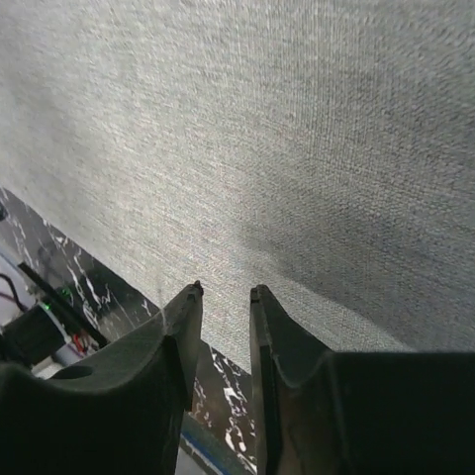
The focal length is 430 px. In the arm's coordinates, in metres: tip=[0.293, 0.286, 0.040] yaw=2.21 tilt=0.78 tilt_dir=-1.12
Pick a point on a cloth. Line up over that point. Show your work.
Cloth: at (385, 155)
Going straight down, the gripper lands at: (268, 256)
Gap right in the image: about 0.035 m
Gap up in the image: about 0.059 m
Image right, in the arm's axes = (cos(yaw), sin(yaw)) = (cos(2.21), sin(2.21)) = (-0.597, 0.803)
Image up, in the arm's axes = (-sin(yaw), cos(yaw)) = (-0.803, -0.597)
Move = gap right * image right + gap up * image up = 0.035 * (-0.597, 0.803) + 0.059 * (-0.803, -0.597) = (-0.068, -0.007) m
Target = tip + move = (0.293, 0.286) + (-0.068, -0.007) = (0.225, 0.279) m
Length of the move = sqrt((-0.068)^2 + (-0.007)^2) = 0.068 m
Lined up before moving (within 0.02 m)? 0.068 >= 0.02, so no
